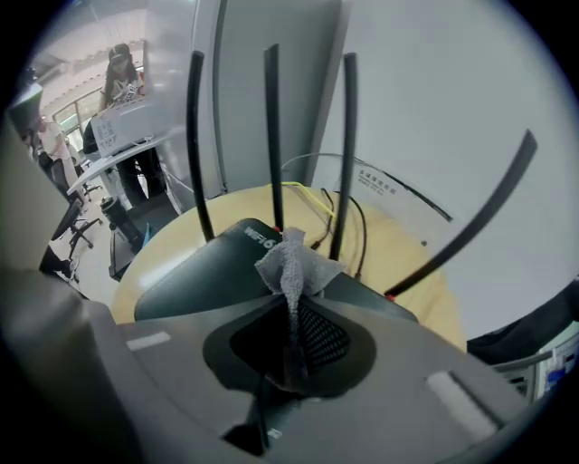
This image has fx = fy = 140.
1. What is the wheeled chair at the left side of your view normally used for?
It is used for sitting on, usually while working at a desk.
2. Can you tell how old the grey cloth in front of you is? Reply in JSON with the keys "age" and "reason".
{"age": null, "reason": "I can't tell the cloth's age from a photo"}
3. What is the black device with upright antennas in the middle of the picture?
A WiFi router
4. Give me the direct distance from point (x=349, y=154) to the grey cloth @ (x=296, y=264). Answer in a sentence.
The vector from point (x=349, y=154) to the grey cloth @ (x=296, y=264) has a length of 0.092 m.
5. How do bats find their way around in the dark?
Many bats make high-pitched calls and listen for the echoes.
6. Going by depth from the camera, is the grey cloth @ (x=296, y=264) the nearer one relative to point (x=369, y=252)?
yes
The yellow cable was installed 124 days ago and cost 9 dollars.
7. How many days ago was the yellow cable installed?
124 days ago
